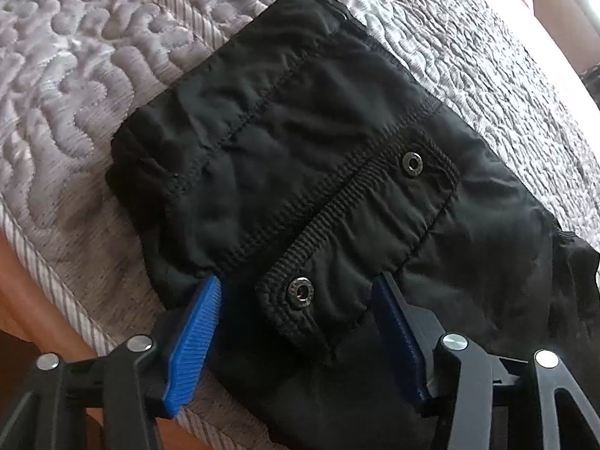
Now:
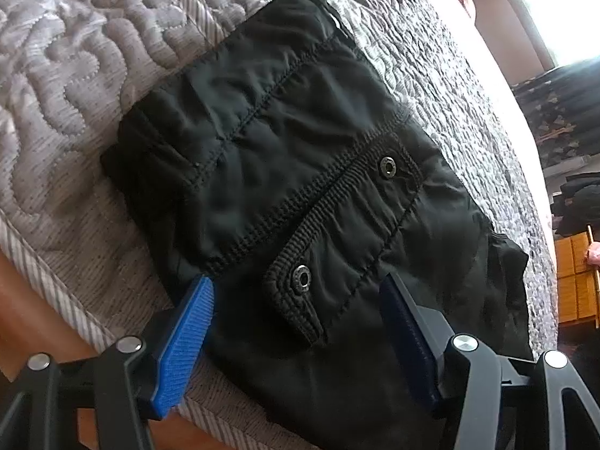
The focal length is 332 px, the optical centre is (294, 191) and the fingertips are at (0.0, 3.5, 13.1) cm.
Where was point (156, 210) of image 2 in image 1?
[145, 222]
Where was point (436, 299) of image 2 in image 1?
[483, 312]
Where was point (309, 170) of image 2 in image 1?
[315, 173]
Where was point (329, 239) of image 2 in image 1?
[339, 247]
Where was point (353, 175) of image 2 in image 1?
[369, 175]
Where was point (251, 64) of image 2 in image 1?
[245, 69]
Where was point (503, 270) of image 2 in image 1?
[572, 272]
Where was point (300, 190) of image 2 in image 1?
[303, 195]
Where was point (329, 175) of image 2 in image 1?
[340, 177]
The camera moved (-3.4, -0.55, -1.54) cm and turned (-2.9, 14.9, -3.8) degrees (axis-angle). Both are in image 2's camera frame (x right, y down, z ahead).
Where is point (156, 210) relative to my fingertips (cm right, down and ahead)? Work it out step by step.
In image 1: (145, 222)
Lens distortion: small
Without the rotation = (145, 222) rotated by (2.9, -14.9, 3.8) degrees = (24, 194)
Disparity in x = 24 − 156 = -132 px
Pixels from centre = 24 − 294 = -270 px
Depth = (focal length × move right − pixels from centre × move ahead) / disparity = (332 × (-3.4) − (-270) × (-1.54)) / (-132) = (-1128.8 − 415.8) / (-132) = -1544.6 / (-132) = 11.7 cm
Right of the camera ≈ -5.2 cm
Down from the camera ≈ 0.7 cm
From the fingertips = (right, down, depth) − fingertips = (-5.2, 0.7, 11.7) − (0.0, 3.5, 13.1) = (-5.2, -2.8, -1.4) cm
Between the fingers? no
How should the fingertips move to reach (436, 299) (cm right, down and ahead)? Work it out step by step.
In image 1: (483, 312)
Lens distortion: too large to triangulate
Depth ≈ 18.9 cm
Right of the camera ≈ 9.0 cm
Down from the camera ≈ 6.9 cm
From the fingertips = (right, down, depth) − fingertips = (9.0, 6.9, 18.9) − (0.0, 3.5, 13.1) = (9.0, 3.4, 5.8) cm
Between the fingers? no
